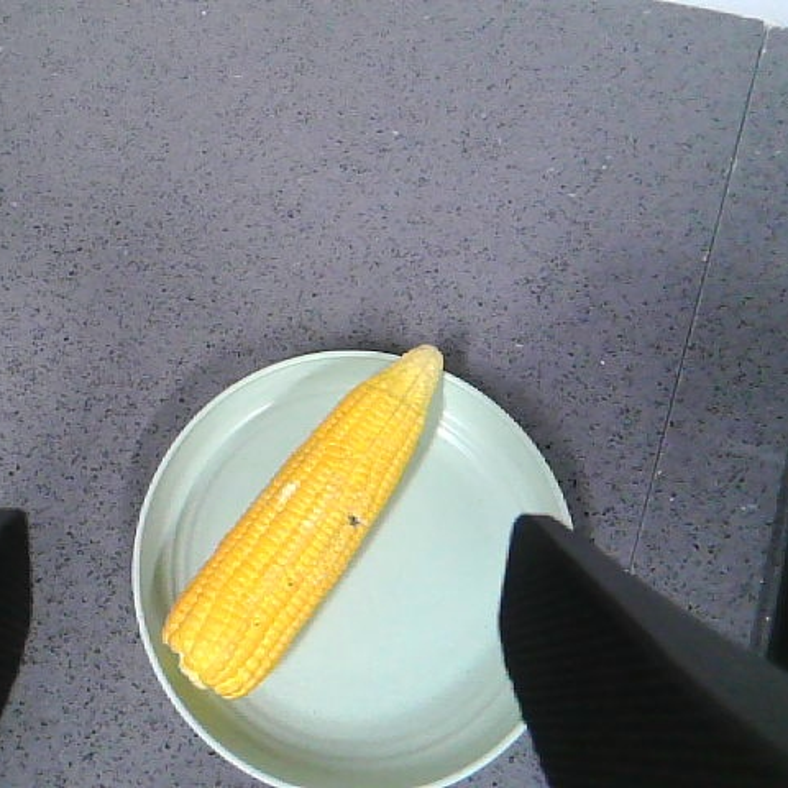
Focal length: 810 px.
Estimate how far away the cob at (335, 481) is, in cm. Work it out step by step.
Actual size ~ 18.1 cm
Edges: (191, 681), (433, 347)
Size in pixels = sqrt((433 - 191)**2 + (681 - 347)**2) = 412 px
Depth = focal length * actual size / size in pixels = 810 * 18.1 / 412 = 35.6 cm
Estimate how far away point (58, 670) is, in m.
0.378
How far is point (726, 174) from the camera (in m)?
0.447
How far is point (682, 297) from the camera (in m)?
0.422
